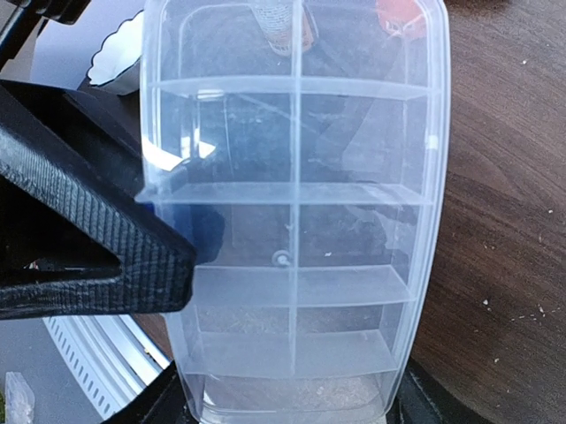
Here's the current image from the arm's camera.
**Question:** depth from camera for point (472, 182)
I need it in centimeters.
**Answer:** 19.6 cm

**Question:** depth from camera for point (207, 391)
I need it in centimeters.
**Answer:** 7.6 cm

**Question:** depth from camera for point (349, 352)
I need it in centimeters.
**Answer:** 7.5 cm

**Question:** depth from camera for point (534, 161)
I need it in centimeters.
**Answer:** 18.3 cm

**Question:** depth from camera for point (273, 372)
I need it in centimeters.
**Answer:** 7.1 cm

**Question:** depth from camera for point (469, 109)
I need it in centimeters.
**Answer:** 21.0 cm

